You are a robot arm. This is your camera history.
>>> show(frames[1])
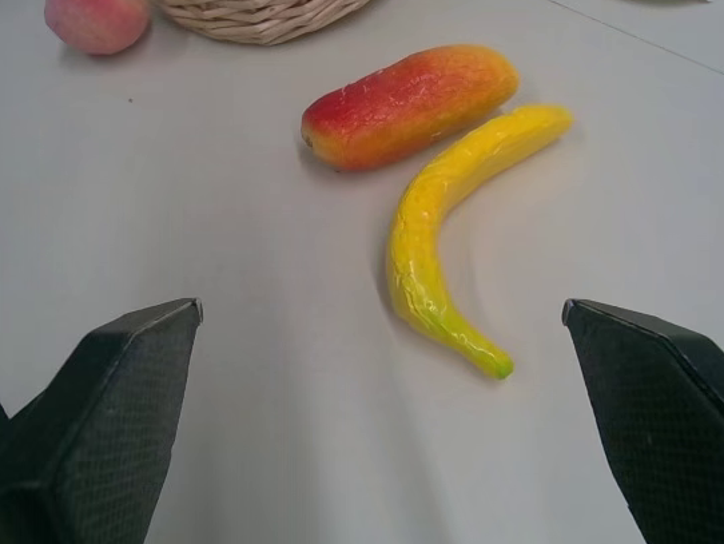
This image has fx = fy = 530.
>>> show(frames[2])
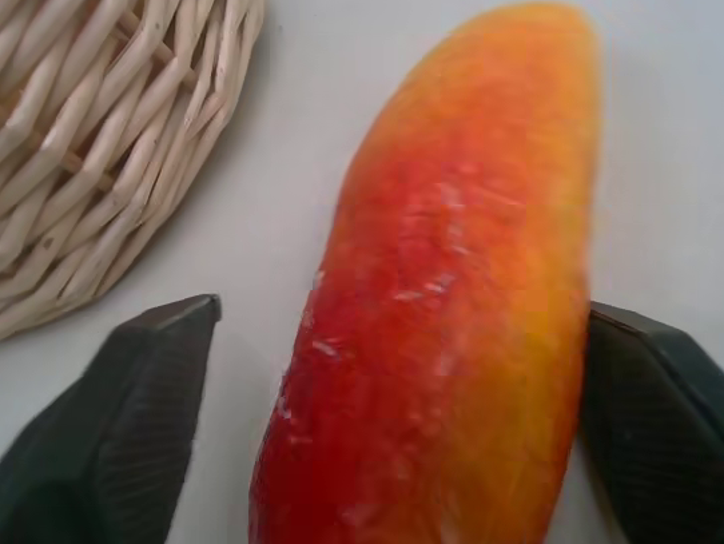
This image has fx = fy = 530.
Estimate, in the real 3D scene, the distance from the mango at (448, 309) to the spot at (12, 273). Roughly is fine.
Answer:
11 centimeters or so.
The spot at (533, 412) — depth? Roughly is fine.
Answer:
The depth is 7 centimeters.
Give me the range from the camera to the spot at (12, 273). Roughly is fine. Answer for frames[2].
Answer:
The camera is 12 centimeters from the spot at (12, 273).
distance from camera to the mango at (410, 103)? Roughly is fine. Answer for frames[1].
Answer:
The mango at (410, 103) sits about 26 centimeters away.
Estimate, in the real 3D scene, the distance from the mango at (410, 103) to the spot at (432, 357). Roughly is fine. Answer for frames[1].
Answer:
My estimate is 12 centimeters.
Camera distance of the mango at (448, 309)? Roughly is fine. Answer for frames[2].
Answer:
It's about 7 centimeters away.
